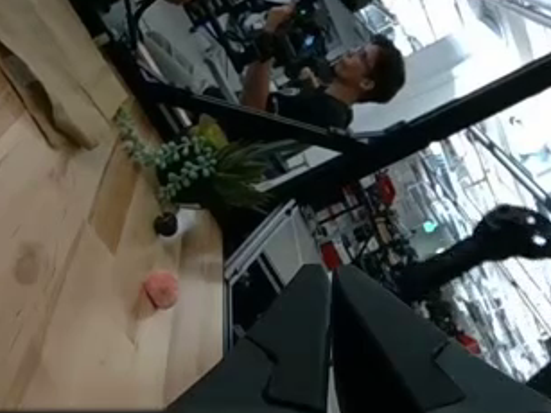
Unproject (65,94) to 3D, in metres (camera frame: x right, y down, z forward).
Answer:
(-0.185, -0.099, 0.514)

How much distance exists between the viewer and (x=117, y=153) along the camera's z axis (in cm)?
59.3

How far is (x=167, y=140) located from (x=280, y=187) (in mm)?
168

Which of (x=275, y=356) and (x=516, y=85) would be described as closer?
(x=275, y=356)

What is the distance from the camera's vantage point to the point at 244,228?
32.61 inches

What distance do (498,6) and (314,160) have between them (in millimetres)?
4077

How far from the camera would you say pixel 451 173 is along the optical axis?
459.5cm

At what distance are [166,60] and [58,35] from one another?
0.198 m

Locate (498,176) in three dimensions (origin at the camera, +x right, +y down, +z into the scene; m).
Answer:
(1.737, -0.231, 4.500)

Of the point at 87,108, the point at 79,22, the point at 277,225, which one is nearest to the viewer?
the point at 87,108

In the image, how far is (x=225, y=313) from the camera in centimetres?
68.3

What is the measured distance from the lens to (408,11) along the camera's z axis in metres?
4.668

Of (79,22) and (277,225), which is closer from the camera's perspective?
(79,22)

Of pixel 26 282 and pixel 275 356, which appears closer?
pixel 275 356

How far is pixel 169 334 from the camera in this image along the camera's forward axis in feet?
1.703

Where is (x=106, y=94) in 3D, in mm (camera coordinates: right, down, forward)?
(-181, -121, 625)

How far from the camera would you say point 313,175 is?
810 millimetres

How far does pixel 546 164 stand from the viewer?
14.501 ft

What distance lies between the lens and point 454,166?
4.600m

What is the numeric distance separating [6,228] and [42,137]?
0.118 m

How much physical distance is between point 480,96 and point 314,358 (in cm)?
76.3

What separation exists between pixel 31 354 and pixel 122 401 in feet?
0.299

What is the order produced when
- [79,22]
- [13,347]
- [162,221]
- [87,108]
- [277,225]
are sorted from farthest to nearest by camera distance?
1. [277,225]
2. [79,22]
3. [162,221]
4. [87,108]
5. [13,347]
